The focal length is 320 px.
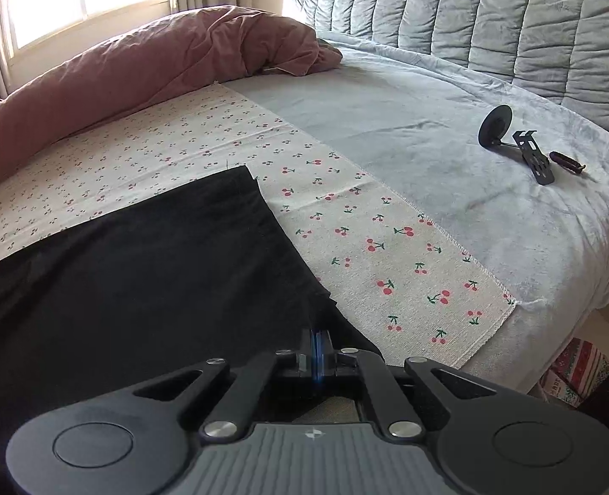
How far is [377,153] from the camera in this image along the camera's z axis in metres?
0.374

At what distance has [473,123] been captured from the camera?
0.467 metres

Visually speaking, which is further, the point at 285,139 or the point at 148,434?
the point at 285,139

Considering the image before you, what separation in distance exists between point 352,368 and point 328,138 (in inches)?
14.36

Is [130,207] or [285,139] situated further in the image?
[285,139]

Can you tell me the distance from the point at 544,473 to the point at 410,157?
37.9 centimetres

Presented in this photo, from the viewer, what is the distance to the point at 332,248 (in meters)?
0.249

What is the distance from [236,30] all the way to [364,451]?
866mm

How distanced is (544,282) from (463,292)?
86 millimetres

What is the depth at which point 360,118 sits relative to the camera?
0.467m

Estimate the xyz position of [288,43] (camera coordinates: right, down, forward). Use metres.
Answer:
(-0.046, -0.518, 0.677)

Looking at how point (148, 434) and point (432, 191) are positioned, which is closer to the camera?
point (148, 434)

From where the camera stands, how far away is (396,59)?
0.800 m

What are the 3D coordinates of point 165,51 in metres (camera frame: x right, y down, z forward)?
(-0.336, -0.470, 0.595)

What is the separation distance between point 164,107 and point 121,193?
1.224 feet

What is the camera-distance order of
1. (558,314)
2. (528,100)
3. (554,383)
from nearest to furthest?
(558,314)
(554,383)
(528,100)

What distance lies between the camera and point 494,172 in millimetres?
339

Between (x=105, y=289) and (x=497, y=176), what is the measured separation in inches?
17.15

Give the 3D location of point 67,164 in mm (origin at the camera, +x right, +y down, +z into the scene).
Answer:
(-439, -158, 447)

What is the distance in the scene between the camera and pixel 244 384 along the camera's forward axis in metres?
0.070

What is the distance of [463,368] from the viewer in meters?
0.166

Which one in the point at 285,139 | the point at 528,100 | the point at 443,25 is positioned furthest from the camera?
the point at 443,25

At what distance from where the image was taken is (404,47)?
79.4cm
